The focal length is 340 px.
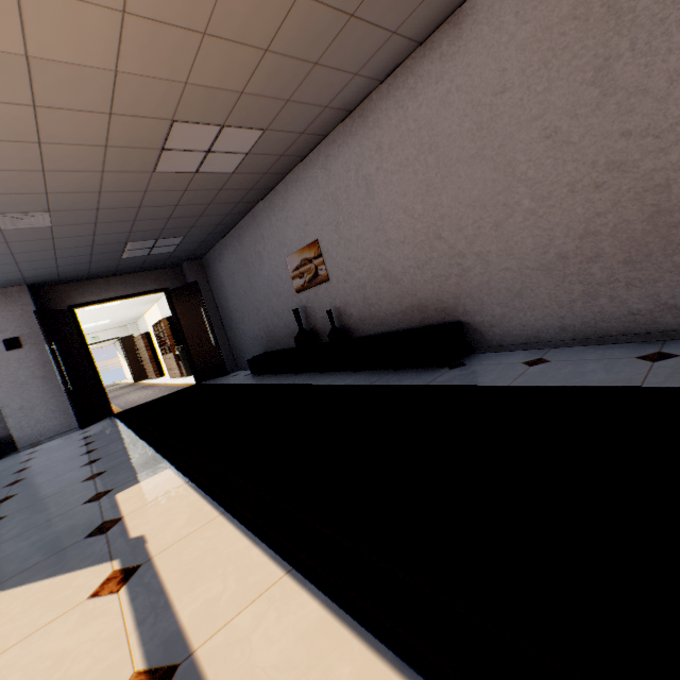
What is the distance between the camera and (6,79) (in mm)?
2279

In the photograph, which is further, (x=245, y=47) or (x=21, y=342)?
(x=21, y=342)

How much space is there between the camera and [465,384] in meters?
2.81

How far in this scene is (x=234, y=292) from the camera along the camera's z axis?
7773 mm

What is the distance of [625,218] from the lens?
2.46 m

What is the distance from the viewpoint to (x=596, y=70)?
2.35 metres

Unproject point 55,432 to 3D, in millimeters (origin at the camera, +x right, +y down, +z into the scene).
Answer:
(-5528, 1808, 6613)

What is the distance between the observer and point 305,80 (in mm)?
3166

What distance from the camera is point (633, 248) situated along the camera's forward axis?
247cm

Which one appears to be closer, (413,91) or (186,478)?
(186,478)

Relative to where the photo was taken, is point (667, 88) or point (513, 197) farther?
point (513, 197)

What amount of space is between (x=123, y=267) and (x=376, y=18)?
22.5 ft

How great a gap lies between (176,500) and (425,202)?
3475 millimetres

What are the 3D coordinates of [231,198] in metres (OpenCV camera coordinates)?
(-1.72, -2.24, 5.37)

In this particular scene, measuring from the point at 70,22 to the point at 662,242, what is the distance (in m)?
4.06

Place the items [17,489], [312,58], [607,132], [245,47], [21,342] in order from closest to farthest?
[607,132], [245,47], [312,58], [17,489], [21,342]

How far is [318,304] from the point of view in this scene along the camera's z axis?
552 cm

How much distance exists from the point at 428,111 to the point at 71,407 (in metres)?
7.98

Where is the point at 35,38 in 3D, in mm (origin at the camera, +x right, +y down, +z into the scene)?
(-1857, -1838, 2074)

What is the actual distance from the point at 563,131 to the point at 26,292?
8726 mm

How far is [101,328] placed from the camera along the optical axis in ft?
53.0

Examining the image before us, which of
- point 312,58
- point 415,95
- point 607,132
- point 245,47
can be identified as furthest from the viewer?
point 415,95

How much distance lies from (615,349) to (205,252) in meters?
7.96
